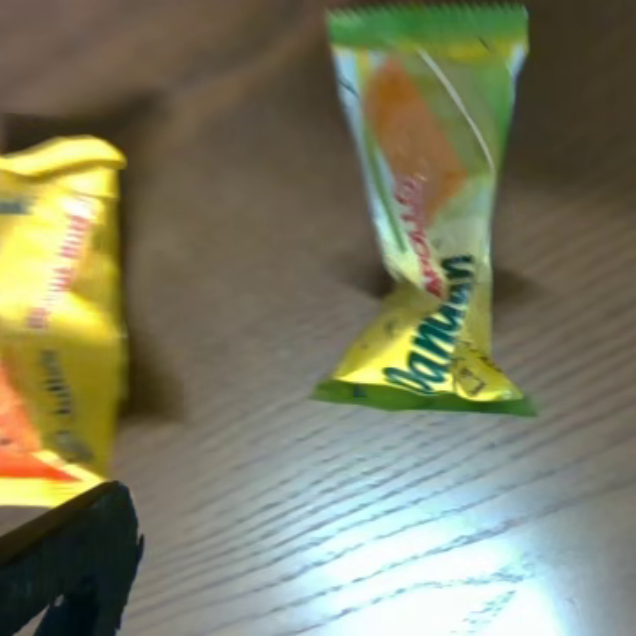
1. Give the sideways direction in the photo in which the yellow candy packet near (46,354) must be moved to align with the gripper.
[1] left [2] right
2
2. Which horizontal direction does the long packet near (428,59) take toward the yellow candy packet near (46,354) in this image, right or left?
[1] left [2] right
1
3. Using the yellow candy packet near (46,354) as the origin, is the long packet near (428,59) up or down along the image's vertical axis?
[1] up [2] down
1
